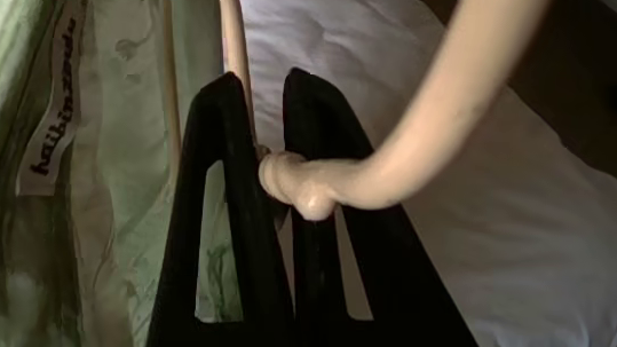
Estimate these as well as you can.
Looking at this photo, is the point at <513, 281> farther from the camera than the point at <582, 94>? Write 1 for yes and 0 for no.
0
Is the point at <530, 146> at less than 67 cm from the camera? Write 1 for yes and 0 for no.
0
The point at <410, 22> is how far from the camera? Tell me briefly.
It's roughly 93.4 cm from the lens.
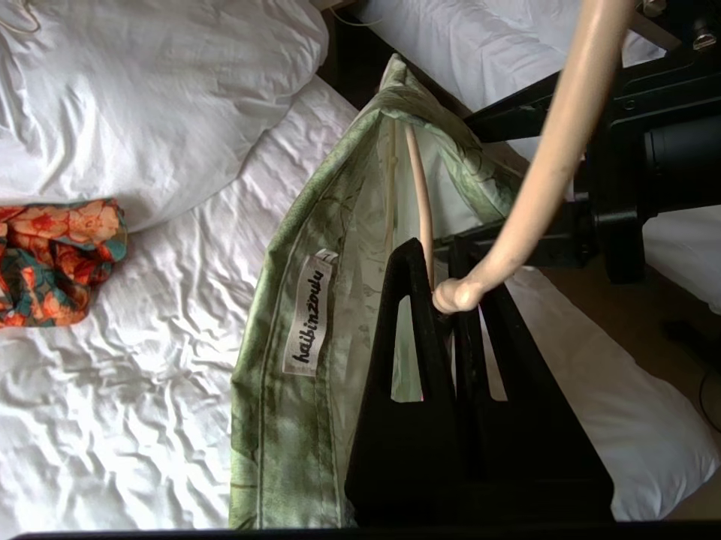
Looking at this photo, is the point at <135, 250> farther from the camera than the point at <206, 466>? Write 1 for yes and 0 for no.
1
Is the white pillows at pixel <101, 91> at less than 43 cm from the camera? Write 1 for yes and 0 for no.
0
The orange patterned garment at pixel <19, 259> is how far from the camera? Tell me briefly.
It's roughly 89.7 cm from the lens.
